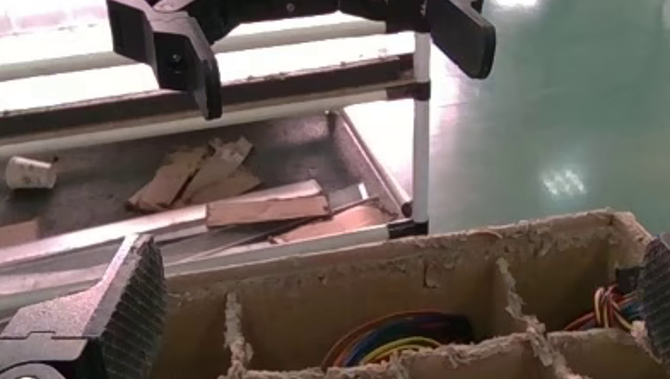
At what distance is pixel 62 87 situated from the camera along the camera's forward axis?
1144 millimetres

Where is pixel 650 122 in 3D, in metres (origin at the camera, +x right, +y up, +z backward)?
(1.203, 0.257, -2.822)

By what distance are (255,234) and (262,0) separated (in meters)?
1.120

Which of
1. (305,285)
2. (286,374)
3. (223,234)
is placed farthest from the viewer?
(223,234)

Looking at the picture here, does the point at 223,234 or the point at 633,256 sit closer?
the point at 633,256

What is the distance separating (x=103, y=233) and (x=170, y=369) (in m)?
1.020

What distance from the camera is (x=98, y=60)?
3.514 feet

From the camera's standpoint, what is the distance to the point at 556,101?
3.027 metres

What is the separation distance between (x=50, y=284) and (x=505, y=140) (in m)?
1.879

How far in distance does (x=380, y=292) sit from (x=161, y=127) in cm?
70.2

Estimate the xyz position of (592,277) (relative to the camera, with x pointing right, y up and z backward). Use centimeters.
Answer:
(19.0, -6.5, -54.3)

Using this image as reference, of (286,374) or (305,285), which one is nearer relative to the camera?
(286,374)

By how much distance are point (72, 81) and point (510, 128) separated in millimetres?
1984

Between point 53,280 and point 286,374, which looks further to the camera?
point 53,280

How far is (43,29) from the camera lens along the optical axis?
1378mm

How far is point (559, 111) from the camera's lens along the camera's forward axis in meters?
2.943

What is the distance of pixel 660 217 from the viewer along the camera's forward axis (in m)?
2.271

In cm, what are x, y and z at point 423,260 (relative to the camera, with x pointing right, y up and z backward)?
(6.1, -4.9, -51.3)

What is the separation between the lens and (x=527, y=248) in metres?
0.524

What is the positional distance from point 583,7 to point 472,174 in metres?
1.929

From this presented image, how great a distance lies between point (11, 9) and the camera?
142.2 centimetres

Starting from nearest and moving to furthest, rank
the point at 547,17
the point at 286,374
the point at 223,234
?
the point at 286,374
the point at 223,234
the point at 547,17

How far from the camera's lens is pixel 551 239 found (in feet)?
1.724
